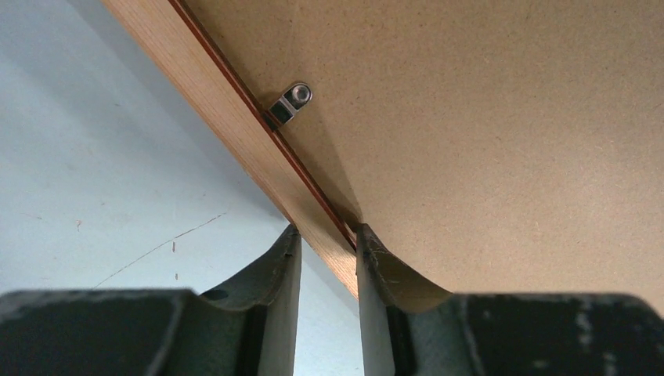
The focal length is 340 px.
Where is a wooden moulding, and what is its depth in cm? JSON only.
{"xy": [167, 31], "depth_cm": 9.5}
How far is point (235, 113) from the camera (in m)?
0.109
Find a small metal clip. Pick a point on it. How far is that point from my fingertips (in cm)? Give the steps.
Where the fingertips would meet: pixel (330, 231), depth ≈ 14.9 cm
Small metal clip: pixel (296, 97), depth ≈ 11.6 cm
Ahead = object depth − fingertip depth = 11.6 − 14.9 = -3.3 cm
Right of the fingertips ≈ -1.1 cm
Down from the fingertips ≈ -5.0 cm
Total distance = √(ahead² + right² + down²) = √((-3.3)² + (-1.1)² + (-5.0)²) = 6.1 cm
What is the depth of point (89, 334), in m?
0.031
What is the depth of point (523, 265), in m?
0.192
